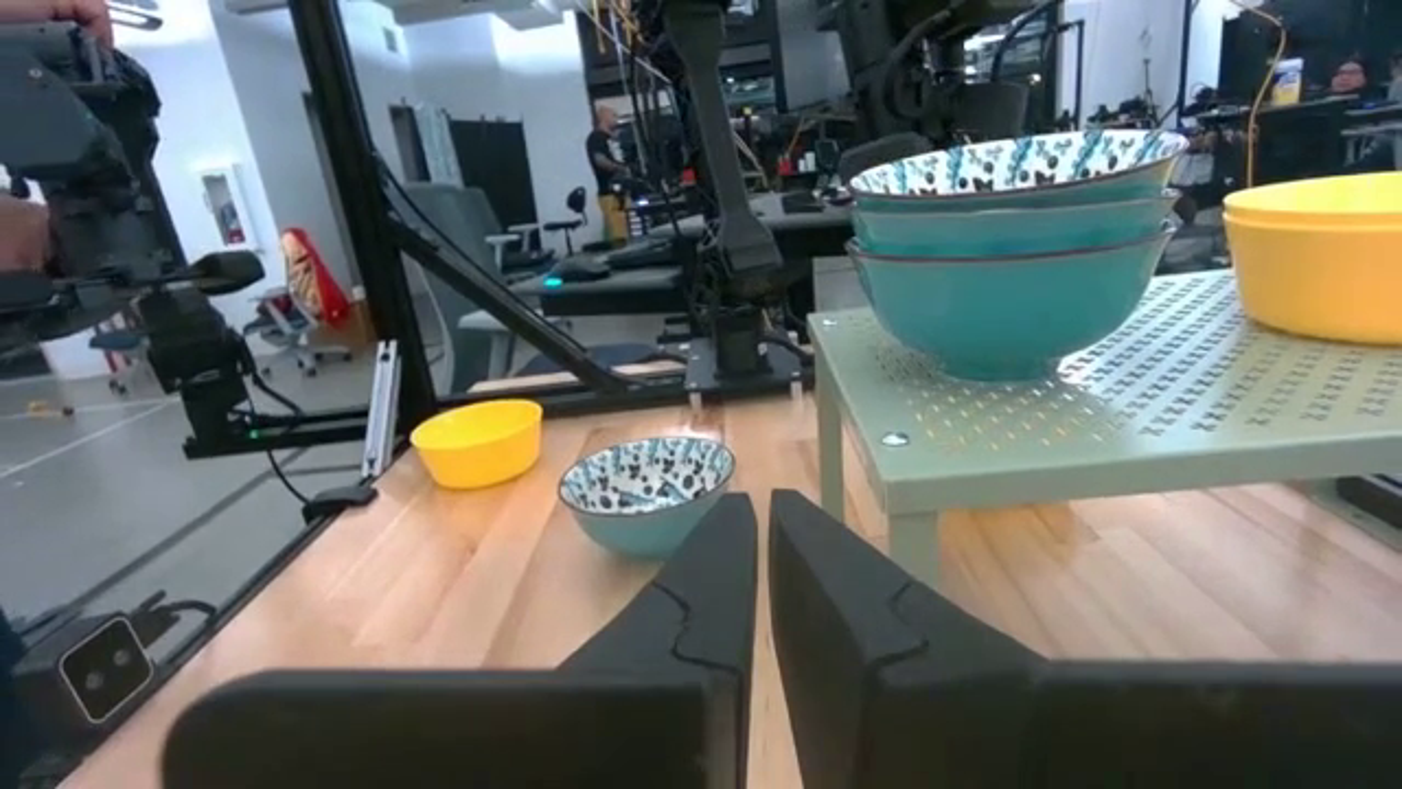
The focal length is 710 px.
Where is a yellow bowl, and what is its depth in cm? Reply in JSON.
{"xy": [469, 467], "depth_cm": 61.7}
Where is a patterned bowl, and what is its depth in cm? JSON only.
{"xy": [640, 492], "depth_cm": 52.2}
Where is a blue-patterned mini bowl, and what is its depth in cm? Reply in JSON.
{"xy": [1015, 231], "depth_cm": 22.7}
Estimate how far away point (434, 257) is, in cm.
72.6
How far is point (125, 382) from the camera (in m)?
5.105
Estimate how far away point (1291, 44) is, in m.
3.616
